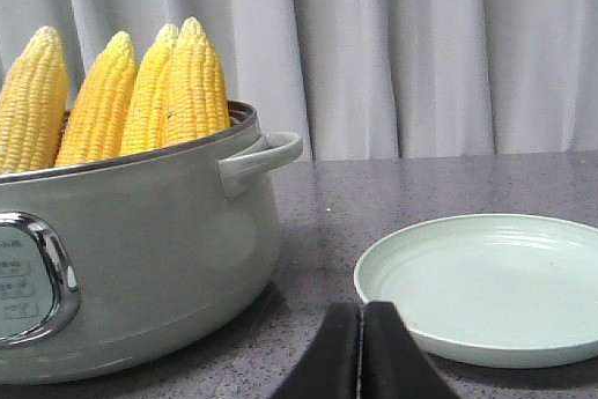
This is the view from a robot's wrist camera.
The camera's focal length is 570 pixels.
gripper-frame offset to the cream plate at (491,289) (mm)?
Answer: 93 mm to the right, then 132 mm down, then 252 mm forward
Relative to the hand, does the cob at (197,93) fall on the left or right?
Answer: Left
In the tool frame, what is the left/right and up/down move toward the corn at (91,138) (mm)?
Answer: 200 mm to the left, then 41 mm down
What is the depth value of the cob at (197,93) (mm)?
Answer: 414 mm
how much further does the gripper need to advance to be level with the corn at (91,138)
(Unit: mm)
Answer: 324 mm
